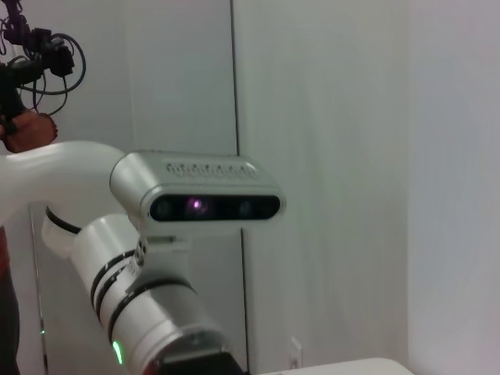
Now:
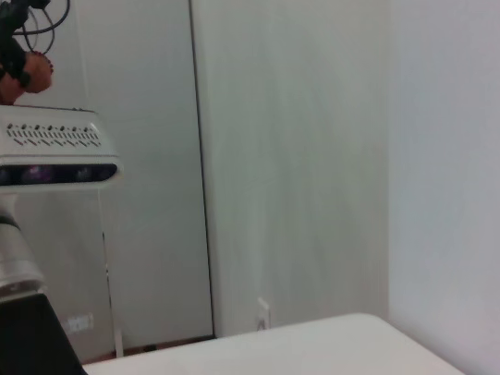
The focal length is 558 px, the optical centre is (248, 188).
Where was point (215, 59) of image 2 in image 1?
[253, 107]
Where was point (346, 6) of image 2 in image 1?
[373, 65]
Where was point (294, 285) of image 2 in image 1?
[325, 327]
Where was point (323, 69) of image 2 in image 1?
[353, 121]
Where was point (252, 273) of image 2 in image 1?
[286, 313]
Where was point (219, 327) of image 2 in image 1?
[254, 365]
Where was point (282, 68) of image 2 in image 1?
[315, 118]
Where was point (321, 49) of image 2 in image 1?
[350, 102]
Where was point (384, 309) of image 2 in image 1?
[405, 354]
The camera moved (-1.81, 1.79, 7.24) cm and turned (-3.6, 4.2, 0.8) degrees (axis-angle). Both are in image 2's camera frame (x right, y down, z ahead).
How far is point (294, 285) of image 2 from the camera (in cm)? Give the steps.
Match in image 1: (325, 327)
Lens distortion: small
Corrected for the turn = (325, 327) rotated by (3.6, -4.2, -0.8) degrees = (285, 289)
Parallax in x = 285 − 294 = -9 px, too small to triangulate
Depth ≈ 138.8 cm
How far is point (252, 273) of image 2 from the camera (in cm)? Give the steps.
Match in image 1: (286, 313)
Lens distortion: small
Corrected for the turn = (286, 313) rotated by (3.6, -4.2, -0.8) degrees = (246, 276)
Parallax in x = 246 − 252 = -6 px, too small to triangulate
Depth ≈ 163.1 cm
